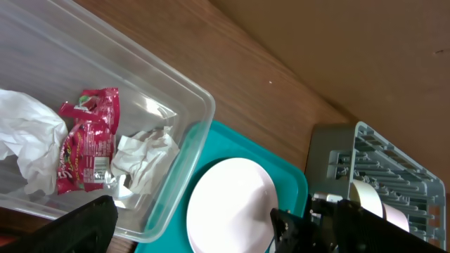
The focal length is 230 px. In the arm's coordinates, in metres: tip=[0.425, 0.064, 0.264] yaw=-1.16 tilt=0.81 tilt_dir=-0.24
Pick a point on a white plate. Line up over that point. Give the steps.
White plate: pixel (233, 200)
Going straight down, the gripper lands at: (125, 176)
Gap right in the picture ≈ 0.184 m
Gap up in the picture ≈ -0.048 m
Picture right, in the arm's axes = (cos(yaw), sin(yaw)) = (cos(-1.16), sin(-1.16)) = (0.399, -0.917)
Picture up, in the arm's axes = (-sin(yaw), cos(yaw)) = (0.917, 0.399)
Move = gap right * picture right + gap up * picture up = 0.184 * (0.399, -0.917) + (-0.048) * (0.917, 0.399) = (0.029, -0.188) m
New position = tip + move = (0.425, 0.064) + (0.029, -0.188) = (0.454, -0.124) m
Distance to move = sqrt(0.029^2 + (-0.188)^2) = 0.190 m
Already lined up (within 0.02 m)? 0.190 >= 0.02, so no
